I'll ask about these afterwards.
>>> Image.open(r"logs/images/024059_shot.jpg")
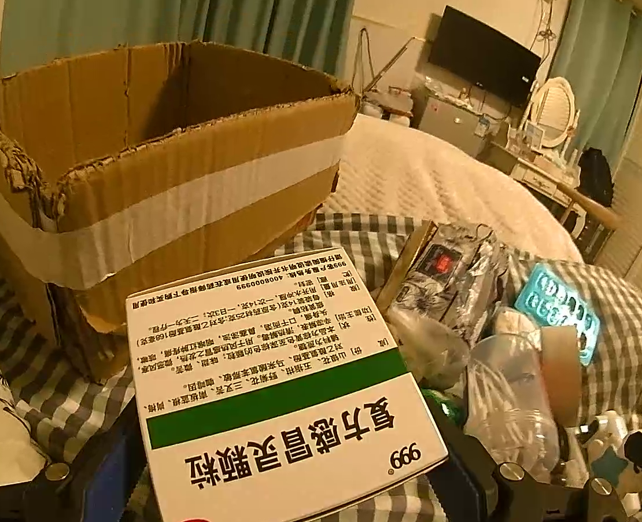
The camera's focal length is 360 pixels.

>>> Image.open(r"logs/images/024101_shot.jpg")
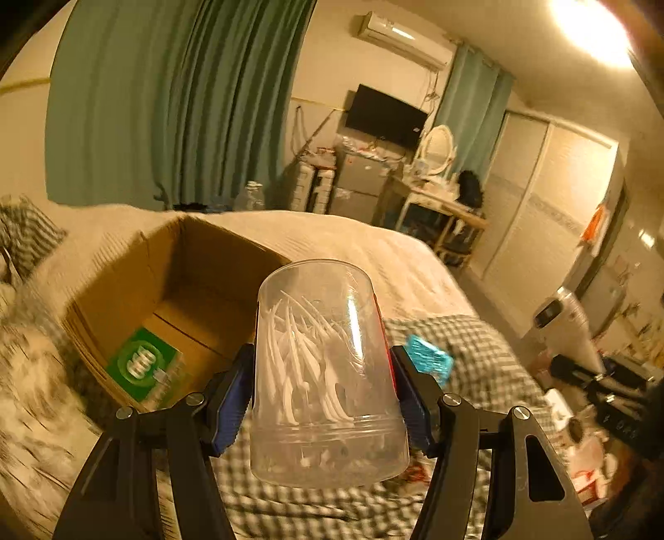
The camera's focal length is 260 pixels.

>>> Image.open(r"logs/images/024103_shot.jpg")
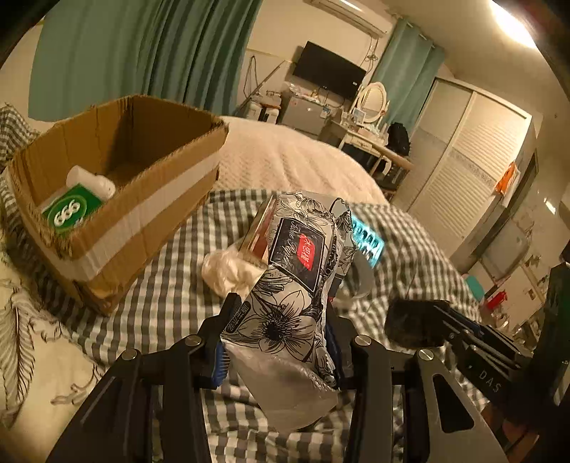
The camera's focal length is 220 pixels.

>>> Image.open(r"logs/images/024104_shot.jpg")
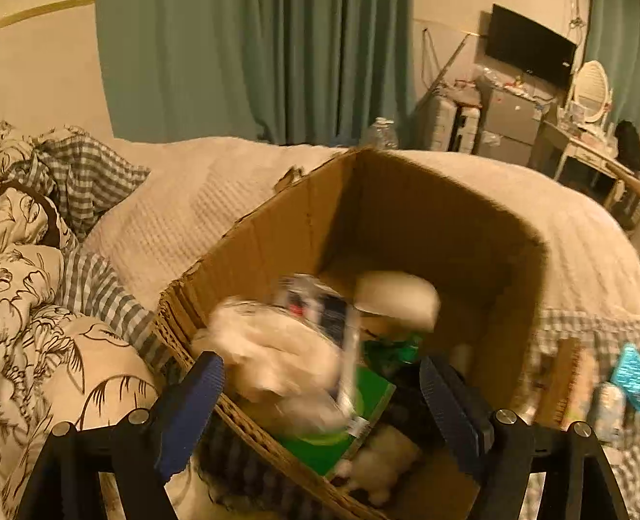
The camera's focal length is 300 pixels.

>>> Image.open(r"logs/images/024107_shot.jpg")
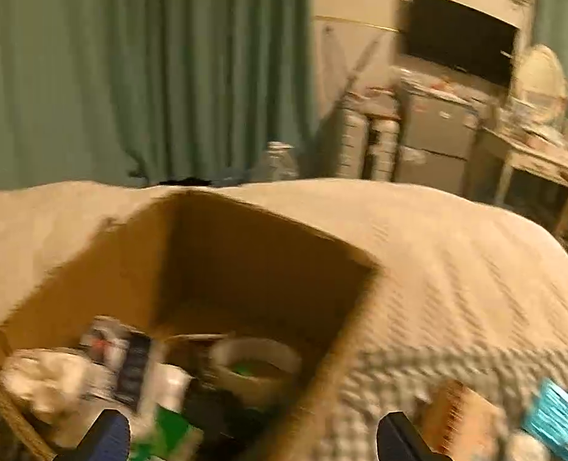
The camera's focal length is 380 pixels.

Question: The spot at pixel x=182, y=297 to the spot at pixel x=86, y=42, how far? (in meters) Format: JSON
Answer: {"estimate_m": 1.398}

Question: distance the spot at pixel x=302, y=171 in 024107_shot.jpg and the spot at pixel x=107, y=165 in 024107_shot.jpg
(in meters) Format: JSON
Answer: {"estimate_m": 1.153}

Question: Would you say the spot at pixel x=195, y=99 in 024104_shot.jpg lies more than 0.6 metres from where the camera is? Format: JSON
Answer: {"estimate": true}

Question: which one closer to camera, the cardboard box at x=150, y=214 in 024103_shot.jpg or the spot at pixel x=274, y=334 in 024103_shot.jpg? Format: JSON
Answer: {"estimate": "spot at pixel x=274, y=334 in 024103_shot.jpg"}

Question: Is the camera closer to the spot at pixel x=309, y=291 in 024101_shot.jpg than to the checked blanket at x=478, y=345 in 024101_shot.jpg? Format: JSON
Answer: {"estimate": true}

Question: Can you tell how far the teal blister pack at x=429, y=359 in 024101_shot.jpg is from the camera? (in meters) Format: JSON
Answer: {"estimate_m": 0.407}

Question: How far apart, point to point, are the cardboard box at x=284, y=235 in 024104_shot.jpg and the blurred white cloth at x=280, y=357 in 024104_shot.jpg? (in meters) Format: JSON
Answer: {"estimate_m": 0.130}

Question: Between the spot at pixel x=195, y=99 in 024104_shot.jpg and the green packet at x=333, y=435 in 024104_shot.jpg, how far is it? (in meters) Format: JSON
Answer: {"estimate_m": 1.326}

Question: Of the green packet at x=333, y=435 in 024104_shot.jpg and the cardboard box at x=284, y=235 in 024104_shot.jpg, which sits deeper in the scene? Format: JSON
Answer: {"estimate": "cardboard box"}

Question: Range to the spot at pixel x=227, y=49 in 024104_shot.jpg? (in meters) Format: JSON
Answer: {"estimate_m": 1.150}

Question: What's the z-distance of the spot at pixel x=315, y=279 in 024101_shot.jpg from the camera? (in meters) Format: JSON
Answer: {"estimate_m": 0.105}

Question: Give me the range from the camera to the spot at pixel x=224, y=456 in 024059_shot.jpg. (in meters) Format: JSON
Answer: {"estimate_m": 0.071}

